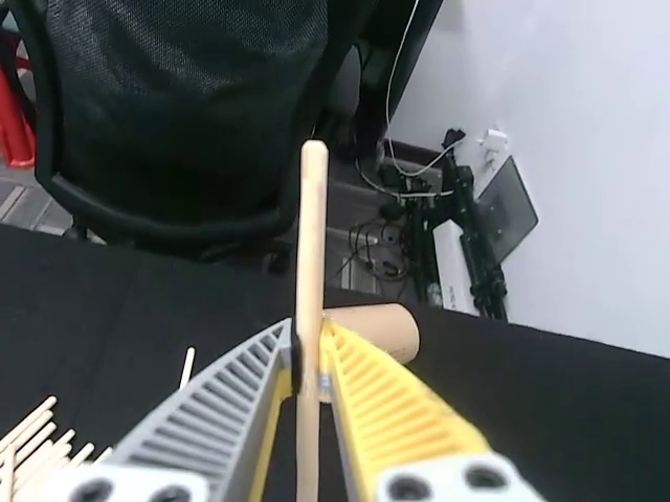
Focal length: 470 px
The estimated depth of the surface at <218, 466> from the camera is 8 centimeters.
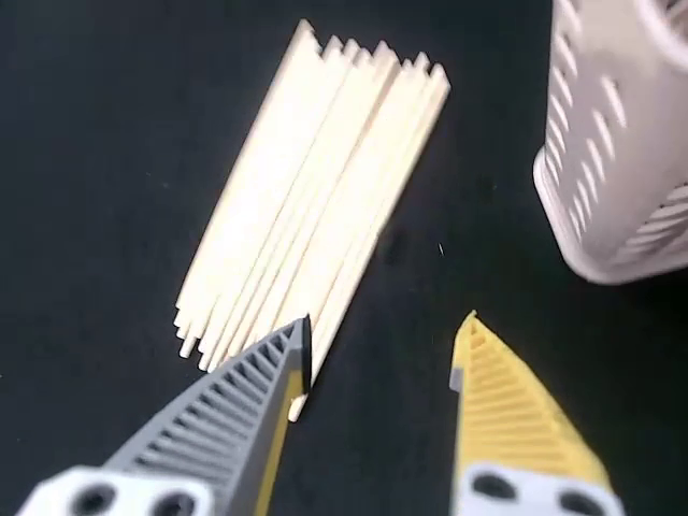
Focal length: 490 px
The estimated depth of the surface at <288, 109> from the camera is 29 centimeters.
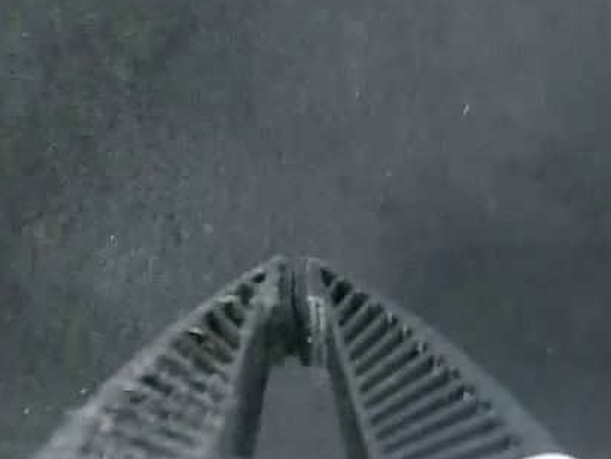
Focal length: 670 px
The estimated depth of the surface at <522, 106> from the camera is 22 centimeters.
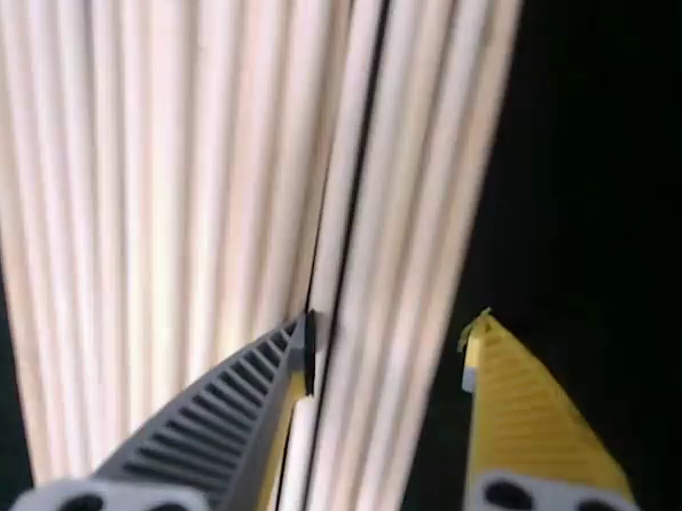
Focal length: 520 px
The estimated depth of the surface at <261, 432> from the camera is 9 centimeters.
